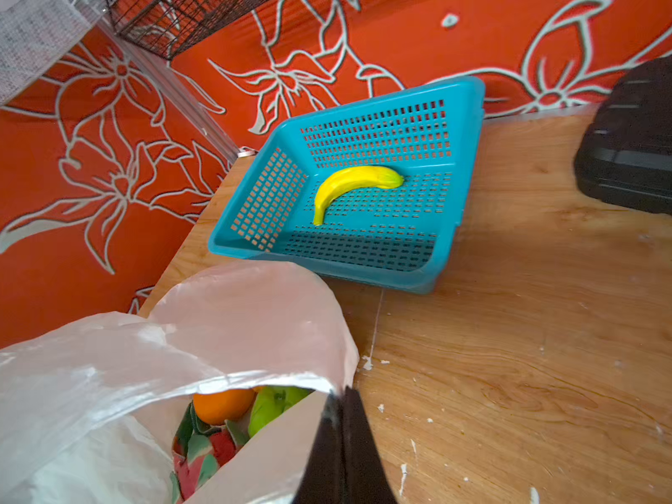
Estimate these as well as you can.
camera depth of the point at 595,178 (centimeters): 26.5
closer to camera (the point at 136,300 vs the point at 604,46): point at 604,46
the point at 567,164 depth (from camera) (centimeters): 32.5
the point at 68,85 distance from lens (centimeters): 55.0
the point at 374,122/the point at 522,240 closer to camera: point at 522,240
